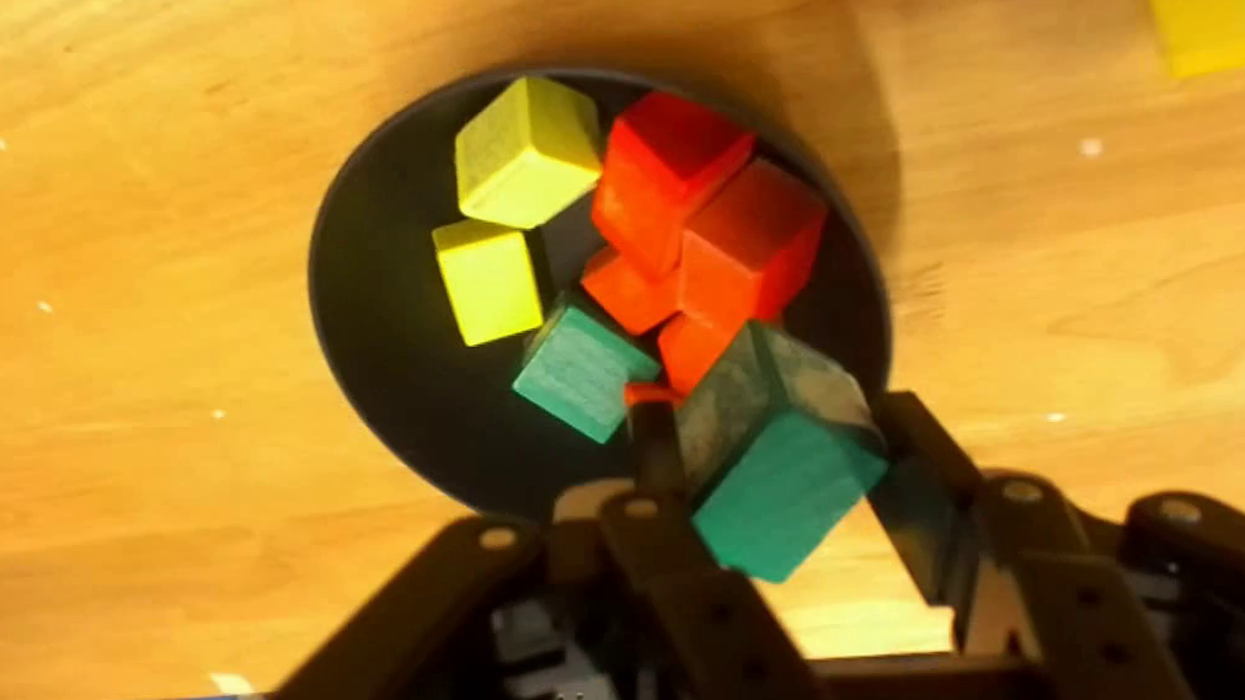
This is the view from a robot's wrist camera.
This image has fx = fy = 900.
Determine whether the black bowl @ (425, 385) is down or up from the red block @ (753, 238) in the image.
Down
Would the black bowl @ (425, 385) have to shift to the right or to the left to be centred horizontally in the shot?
Right
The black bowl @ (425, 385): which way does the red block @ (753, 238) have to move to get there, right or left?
Left
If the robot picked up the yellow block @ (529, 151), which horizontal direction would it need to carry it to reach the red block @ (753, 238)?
Right
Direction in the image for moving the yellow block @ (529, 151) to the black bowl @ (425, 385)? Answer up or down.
Down
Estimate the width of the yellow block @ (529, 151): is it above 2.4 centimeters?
Yes
